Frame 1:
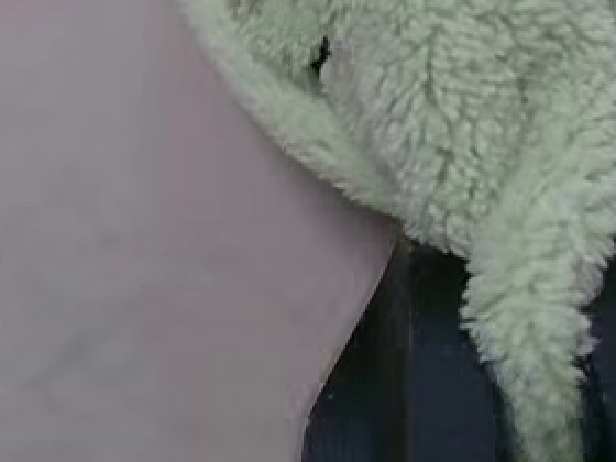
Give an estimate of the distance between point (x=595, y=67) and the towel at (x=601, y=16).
0.005 metres
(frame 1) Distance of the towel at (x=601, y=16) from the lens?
0.071 metres
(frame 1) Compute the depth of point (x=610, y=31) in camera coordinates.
0.071 metres
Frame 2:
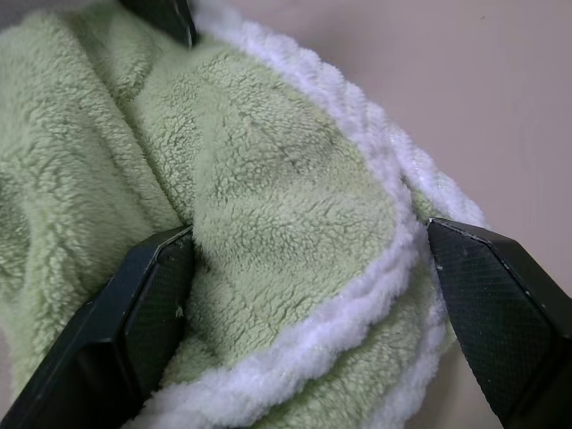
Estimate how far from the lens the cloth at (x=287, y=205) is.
0.085 metres
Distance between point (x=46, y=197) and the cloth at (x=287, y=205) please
0.052 metres
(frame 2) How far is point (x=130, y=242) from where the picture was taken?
0.083 metres
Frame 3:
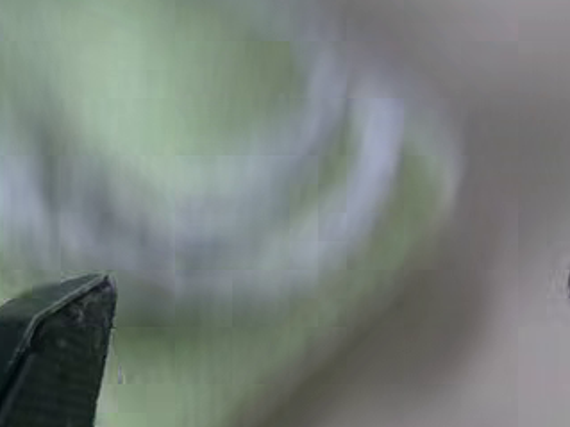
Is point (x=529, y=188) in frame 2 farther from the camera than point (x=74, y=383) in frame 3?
yep
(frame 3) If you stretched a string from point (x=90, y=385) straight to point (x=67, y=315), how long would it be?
0.014 metres
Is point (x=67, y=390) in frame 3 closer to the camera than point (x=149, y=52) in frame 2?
yep
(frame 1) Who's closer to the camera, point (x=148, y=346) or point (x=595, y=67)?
point (x=595, y=67)
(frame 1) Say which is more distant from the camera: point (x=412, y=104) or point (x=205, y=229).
point (x=205, y=229)
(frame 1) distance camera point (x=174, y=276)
0.103 metres
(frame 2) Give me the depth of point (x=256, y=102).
0.093 metres
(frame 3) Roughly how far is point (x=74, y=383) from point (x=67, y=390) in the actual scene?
0.003 metres
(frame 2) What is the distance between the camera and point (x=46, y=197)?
0.071 metres
